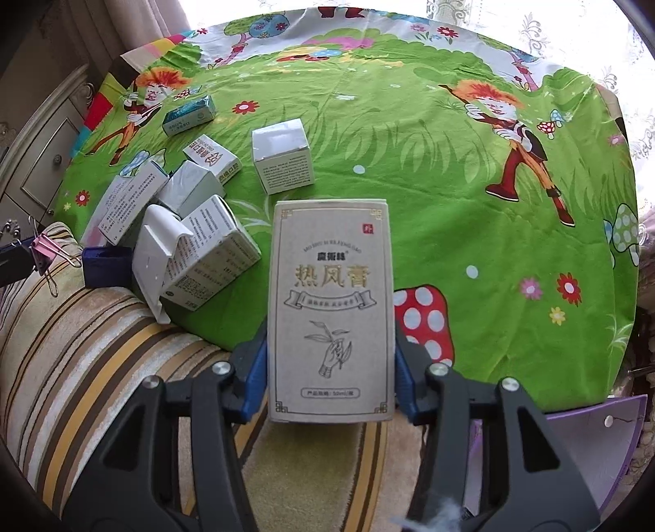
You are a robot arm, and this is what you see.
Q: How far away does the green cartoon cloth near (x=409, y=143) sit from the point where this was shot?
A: about 215 mm
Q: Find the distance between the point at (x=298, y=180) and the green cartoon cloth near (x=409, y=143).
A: about 114 mm
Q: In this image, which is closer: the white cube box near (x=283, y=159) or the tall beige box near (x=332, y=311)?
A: the tall beige box
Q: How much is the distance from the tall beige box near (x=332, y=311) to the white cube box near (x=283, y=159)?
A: about 119 mm
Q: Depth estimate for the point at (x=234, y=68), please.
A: about 350 mm
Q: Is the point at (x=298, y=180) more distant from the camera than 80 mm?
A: yes
